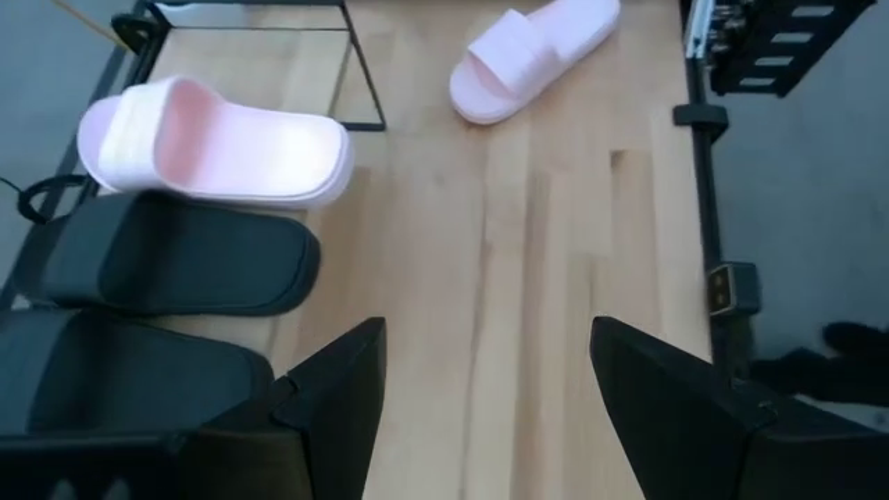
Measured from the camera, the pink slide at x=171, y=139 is 35.0 cm away.
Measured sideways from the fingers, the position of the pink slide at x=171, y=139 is 22.9 cm to the left.
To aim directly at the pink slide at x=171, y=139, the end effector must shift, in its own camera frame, up.
